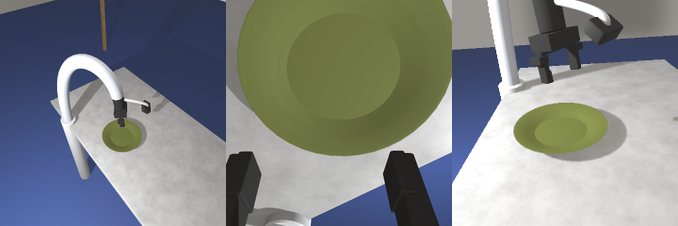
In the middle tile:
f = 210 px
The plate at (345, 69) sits 0.235 m from the camera.
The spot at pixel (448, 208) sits 1.737 m from the camera.
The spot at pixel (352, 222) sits 1.841 m from the camera.
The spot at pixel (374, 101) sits 0.259 m from the camera.
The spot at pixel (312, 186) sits 0.354 m from the camera.
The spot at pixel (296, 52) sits 0.223 m from the camera.
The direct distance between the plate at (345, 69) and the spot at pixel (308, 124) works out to 0.084 m.
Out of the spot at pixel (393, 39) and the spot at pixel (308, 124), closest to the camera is the spot at pixel (393, 39).
